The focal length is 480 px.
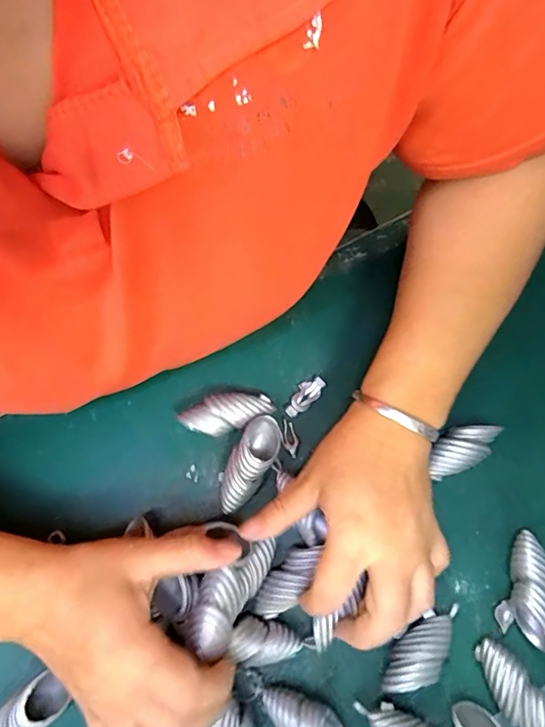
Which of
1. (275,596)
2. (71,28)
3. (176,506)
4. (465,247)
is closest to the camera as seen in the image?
(71,28)

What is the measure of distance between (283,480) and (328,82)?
232 mm

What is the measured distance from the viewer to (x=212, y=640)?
0.27 m

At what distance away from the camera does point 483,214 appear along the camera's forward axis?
0.891 feet

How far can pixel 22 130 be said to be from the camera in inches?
6.16

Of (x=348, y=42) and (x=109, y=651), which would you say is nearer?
(x=348, y=42)

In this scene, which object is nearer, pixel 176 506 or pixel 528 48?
pixel 528 48

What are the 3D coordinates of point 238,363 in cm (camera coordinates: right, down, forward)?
(-2.6, 0.0, 35.9)

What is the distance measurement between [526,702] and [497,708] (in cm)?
1.9

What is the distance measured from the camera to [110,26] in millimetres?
131

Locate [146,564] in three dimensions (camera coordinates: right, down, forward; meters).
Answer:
(-0.070, 0.112, 0.268)

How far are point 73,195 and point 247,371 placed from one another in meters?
0.21

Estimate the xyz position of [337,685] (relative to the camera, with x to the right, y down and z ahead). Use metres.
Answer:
(0.041, 0.204, 0.305)

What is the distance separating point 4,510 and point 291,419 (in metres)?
0.21

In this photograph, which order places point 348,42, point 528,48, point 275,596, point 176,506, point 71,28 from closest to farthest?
point 71,28
point 348,42
point 528,48
point 275,596
point 176,506

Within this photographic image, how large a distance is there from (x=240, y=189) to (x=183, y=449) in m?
0.20

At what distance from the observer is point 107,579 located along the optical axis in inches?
10.23

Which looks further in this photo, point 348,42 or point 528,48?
point 528,48

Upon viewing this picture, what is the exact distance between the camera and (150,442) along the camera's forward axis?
1.134 feet

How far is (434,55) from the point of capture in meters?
0.18

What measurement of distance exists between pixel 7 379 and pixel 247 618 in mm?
202

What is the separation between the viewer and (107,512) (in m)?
0.33

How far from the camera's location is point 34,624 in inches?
10.04
